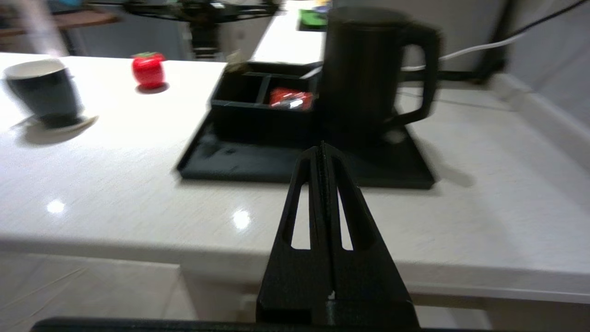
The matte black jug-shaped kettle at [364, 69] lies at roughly 39.1 centimetres from the camera.
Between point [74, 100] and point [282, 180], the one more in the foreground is point [282, 180].
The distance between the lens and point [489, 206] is 36.9 centimetres.
